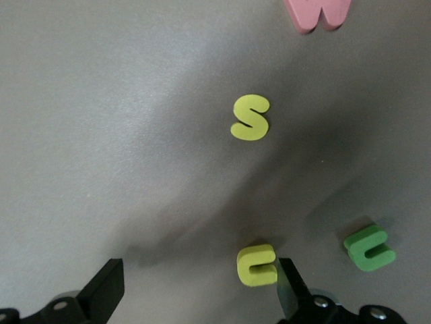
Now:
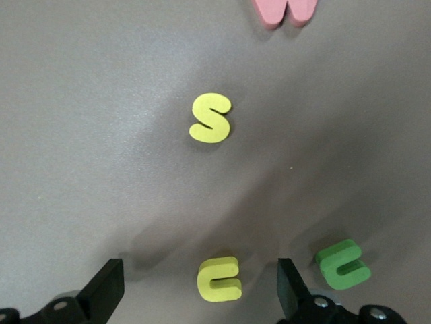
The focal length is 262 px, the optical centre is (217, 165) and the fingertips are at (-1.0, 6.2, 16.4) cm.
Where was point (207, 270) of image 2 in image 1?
[246, 258]
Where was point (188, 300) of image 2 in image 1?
[229, 285]
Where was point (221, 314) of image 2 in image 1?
[262, 297]
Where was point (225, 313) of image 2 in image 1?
[265, 296]
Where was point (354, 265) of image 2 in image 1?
[381, 249]
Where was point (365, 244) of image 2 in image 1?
[391, 228]
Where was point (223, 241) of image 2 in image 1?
[259, 230]
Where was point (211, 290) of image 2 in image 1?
[250, 275]
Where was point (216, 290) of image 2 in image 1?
[254, 275]
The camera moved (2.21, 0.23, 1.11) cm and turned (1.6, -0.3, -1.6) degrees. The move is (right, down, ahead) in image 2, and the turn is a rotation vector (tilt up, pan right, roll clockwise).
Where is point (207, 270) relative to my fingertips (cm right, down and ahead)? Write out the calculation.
In image 1: (246, 258)
Lens distortion: small
Without the rotation = (246, 258) rotated by (-1.6, 0.3, 1.6) degrees = (245, 267)
Disparity in x = 245 - 207 = 38 px
Pixels from centre = 245 - 217 = 28 px
Depth = (focal length * move right - pixels from centre * move ahead) / disparity = (262 * 2.21 - 28 * 1.11) / 38 = (579.02 - 31.08) / 38 = 547.94 / 38 = 14.4 cm
Right of the camera = (x - centre x) * depth / focal length = (207 - 217) * 14.4 / 262 = -0.5 cm
Down from the camera = (y - centre y) * depth / focal length = (270 - 165) * 14.4 / 262 = 5.8 cm
From the fingertips = (right, down, depth) - fingertips = (-0.5, 5.8, 14.4) - (-1.0, 6.2, 16.4) = (0.5, -0.4, -2.0) cm
If I closed now, would that point be between the fingertips? yes
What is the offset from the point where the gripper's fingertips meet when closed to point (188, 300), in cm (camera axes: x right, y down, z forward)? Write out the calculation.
In image 1: (229, 285)
Lens distortion: small
Without the rotation = (229, 285) rotated by (-1.6, 0.3, 1.6) degrees = (227, 294)
Disparity in x = 227 - 188 = 39 px
Pixels from centre = 227 - 217 = 10 px
Depth = (focal length * move right - pixels from centre * move ahead) / disparity = (262 * 2.21 - 10 * 1.11) / 39 = (579.02 - 11.1) / 39 = 567.92 / 39 = 14.6 cm
Right of the camera = (x - centre x) * depth / focal length = (188 - 217) * 14.6 / 262 = -1.6 cm
Down from the camera = (y - centre y) * depth / focal length = (300 - 165) * 14.6 / 262 = 7.5 cm
From the fingertips = (right, down, depth) - fingertips = (-1.6, 7.5, 14.6) - (-1.0, 6.2, 16.4) = (-0.6, 1.3, -1.8) cm
If I closed now, would that point be between the fingertips? maybe
